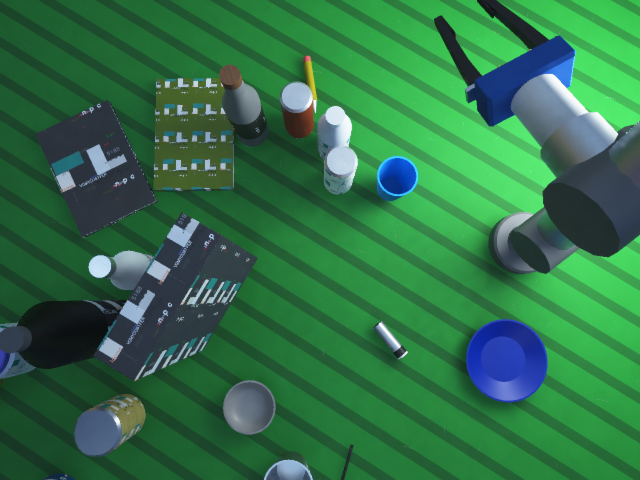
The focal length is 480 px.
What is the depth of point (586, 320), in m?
0.86
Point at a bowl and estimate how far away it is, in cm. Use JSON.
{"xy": [249, 407], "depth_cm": 84.4}
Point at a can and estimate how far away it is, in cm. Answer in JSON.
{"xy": [297, 109], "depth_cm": 77.2}
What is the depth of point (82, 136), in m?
0.89
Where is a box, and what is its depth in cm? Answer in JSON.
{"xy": [176, 300], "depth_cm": 54.7}
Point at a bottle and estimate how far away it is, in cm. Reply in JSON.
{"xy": [243, 107], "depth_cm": 74.3}
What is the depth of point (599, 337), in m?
0.86
